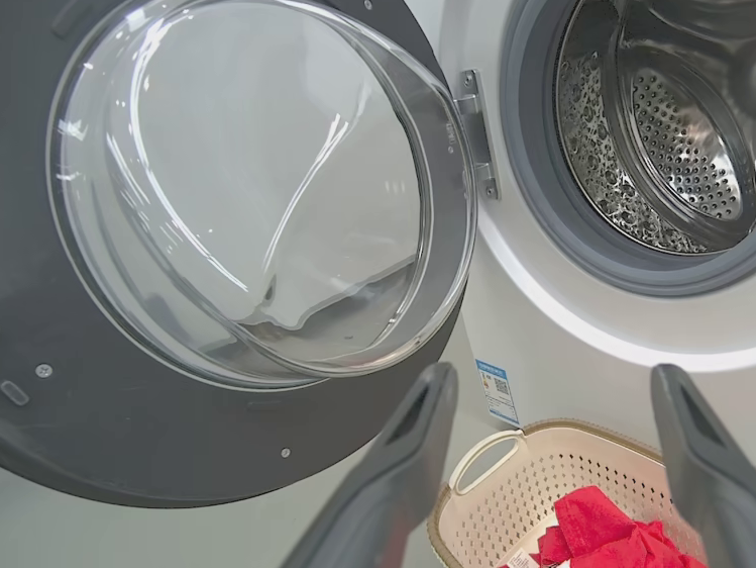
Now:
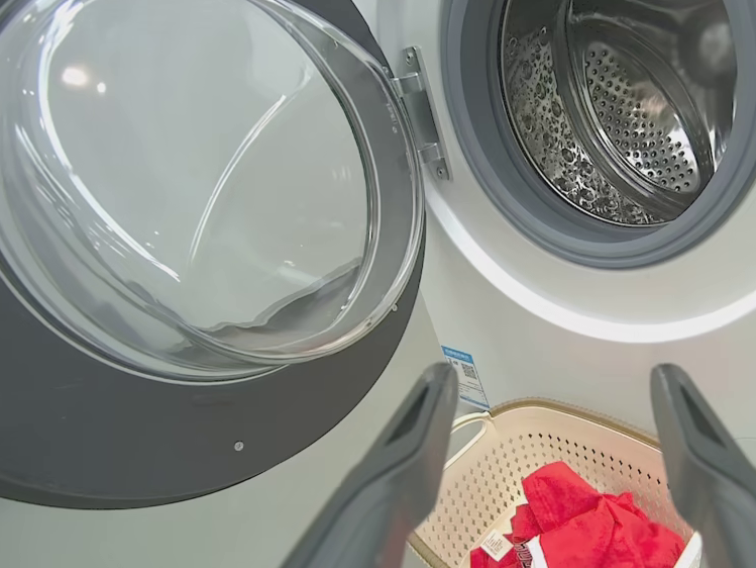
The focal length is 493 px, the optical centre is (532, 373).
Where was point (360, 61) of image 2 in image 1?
[426, 83]
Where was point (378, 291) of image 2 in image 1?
[426, 309]
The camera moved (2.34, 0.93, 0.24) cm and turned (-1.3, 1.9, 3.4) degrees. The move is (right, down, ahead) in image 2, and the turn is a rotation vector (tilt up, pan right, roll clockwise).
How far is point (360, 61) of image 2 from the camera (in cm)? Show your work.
Same point in image 1: (426, 83)
Lens distortion: small
With the camera's turn undone = (426, 83) rotated by (1.3, -1.9, -3.4) degrees = (389, 73)
Parallax in x = 389 - 360 = 29 px
Pixels from centre = 389 - 532 = -143 px
Depth = (focal length * move right - pixels from centre * move ahead) / parallax = (493 * 2.34 - (-143) * 0.24) / 29 = (1153.62 - (-34.32)) / 29 = 1187.94 / 29 = 41.0 cm
